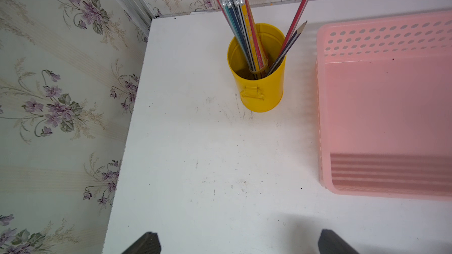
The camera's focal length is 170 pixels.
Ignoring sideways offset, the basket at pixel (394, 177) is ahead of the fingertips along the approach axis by 6.4 in.
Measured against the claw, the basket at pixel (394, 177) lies right.
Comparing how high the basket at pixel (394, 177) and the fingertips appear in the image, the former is higher.
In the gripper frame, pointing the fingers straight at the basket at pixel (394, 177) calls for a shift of 10.0 in to the right and 3.4 in down.
